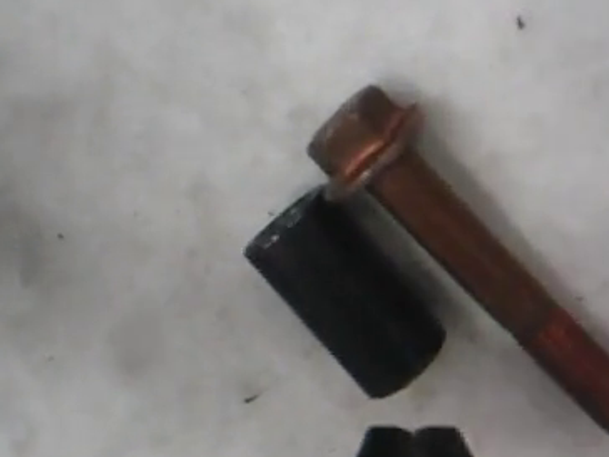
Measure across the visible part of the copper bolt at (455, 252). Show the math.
Actual span ~ 6.4 cm
Endpoints: (340, 108), (571, 397)
Span in pixels = sqrt((571 - 340)**2 + (397 - 108)**2) = 370 px
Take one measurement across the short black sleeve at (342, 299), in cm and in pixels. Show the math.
Actual span ~ 1.8 cm
Endpoints: (310, 329), (389, 259)
Span in pixels = sqrt((389 - 310)**2 + (329 - 259)**2) = 106 px
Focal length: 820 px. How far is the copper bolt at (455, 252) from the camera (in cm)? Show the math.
Distance from the camera = focal length * actual span / span in pixels = 820 * 6.4 / 370 = 14.2 cm
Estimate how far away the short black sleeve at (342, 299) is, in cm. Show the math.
Distance from the camera = focal length * actual span / span in pixels = 820 * 1.8 / 106 = 13.9 cm
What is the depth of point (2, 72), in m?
0.147
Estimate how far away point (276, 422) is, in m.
0.170
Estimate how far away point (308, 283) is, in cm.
13.5
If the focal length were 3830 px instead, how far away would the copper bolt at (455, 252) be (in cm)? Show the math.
Distance from the camera = focal length * actual span / span in pixels = 3830 * 6.4 / 370 = 66.2 cm
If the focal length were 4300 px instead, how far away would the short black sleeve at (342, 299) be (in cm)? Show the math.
Distance from the camera = focal length * actual span / span in pixels = 4300 * 1.8 / 106 = 73.0 cm
